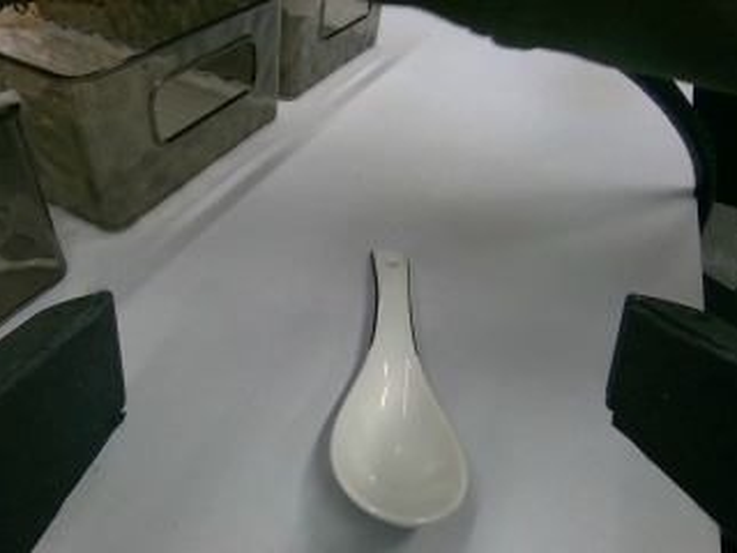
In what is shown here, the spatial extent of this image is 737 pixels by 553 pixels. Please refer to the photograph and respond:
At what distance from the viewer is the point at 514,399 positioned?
0.204 m

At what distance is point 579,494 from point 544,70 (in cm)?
38.2

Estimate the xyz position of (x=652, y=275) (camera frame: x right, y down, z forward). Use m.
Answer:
(0.147, -0.001, 0.274)

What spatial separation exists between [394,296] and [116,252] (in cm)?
13.0

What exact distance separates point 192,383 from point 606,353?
17.6 centimetres

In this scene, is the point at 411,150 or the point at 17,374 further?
the point at 411,150

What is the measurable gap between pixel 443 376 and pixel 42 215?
0.560 feet

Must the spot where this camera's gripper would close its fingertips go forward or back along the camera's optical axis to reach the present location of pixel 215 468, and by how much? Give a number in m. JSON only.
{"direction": "forward", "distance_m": 0.049}

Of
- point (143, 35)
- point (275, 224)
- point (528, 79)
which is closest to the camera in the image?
point (275, 224)

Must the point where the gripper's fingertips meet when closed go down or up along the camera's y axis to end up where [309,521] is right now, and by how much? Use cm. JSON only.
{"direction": "down", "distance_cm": 7.0}

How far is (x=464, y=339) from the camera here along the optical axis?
0.222m

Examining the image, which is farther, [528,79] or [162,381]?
[528,79]

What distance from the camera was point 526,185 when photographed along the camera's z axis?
0.317 m

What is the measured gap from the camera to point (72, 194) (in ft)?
0.720

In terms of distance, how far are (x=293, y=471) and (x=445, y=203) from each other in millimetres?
177

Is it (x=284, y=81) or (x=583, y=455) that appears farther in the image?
(x=284, y=81)

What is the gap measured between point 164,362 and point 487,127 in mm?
276

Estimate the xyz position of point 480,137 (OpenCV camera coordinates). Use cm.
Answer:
(7.5, -9.5, 35.1)

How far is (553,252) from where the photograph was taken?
10.82 inches

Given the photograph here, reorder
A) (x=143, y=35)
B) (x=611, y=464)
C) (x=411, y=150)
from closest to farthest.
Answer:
(x=611, y=464), (x=411, y=150), (x=143, y=35)

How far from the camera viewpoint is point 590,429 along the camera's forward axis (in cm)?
20.0

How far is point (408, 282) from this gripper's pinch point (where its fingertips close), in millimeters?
119

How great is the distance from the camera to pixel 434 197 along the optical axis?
29.3cm

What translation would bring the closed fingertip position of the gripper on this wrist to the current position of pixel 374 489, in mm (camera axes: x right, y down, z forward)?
(3, 59, 42)

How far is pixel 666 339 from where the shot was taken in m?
0.077

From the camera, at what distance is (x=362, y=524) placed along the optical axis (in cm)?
16.0

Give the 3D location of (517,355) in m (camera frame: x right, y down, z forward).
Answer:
(0.063, 0.034, 0.220)
